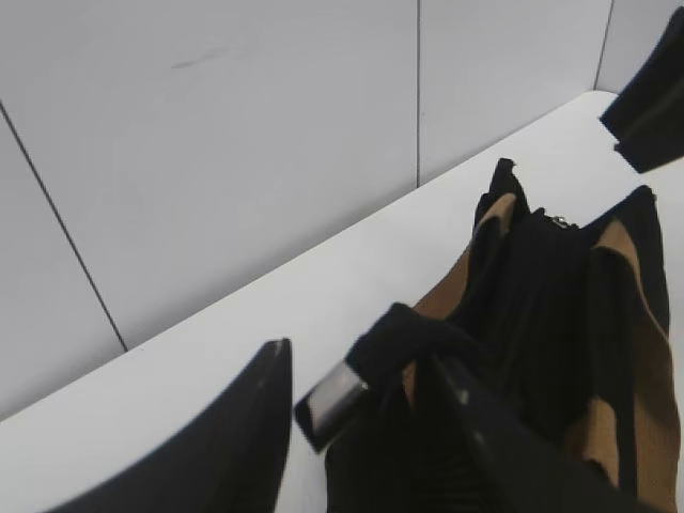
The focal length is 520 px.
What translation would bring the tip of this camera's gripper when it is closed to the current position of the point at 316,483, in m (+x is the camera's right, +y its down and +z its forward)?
(-0.018, 0.125, 0.218)

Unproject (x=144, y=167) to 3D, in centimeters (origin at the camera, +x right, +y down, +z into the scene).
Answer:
(-14.7, -5.3, 39.3)

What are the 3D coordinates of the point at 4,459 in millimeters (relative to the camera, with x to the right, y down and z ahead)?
(-232, 152, 364)

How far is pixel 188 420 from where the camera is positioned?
38.0 centimetres

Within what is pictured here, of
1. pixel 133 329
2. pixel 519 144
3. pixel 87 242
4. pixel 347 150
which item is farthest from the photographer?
pixel 519 144

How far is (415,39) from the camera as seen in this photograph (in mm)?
520

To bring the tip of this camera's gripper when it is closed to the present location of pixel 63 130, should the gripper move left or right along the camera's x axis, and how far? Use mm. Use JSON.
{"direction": "left", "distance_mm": 184}

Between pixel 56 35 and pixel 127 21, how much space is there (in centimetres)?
4.5

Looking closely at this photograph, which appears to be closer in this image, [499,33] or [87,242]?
[87,242]

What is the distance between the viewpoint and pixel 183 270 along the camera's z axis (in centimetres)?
45.5

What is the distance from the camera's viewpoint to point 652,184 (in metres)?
0.58

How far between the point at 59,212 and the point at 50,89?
0.08 metres

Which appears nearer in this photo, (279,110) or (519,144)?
(279,110)

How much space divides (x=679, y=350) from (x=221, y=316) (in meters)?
0.37

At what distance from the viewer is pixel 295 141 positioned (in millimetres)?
476

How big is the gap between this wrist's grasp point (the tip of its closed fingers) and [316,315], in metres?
0.34

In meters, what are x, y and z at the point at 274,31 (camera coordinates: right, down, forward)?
(-0.053, -0.163, 0.416)

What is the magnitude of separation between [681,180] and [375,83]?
0.36 meters

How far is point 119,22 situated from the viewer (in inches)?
13.43

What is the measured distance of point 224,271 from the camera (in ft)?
1.60

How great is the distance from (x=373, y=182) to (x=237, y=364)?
0.827ft

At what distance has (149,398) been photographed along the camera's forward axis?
397 millimetres

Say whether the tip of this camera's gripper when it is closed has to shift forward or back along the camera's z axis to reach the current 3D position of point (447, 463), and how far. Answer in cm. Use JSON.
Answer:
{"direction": "back", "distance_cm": 2.9}

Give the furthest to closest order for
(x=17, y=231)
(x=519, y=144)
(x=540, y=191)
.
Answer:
(x=519, y=144) → (x=540, y=191) → (x=17, y=231)

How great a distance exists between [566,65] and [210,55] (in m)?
0.53

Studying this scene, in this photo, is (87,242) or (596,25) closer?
(87,242)

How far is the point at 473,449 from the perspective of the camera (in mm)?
76
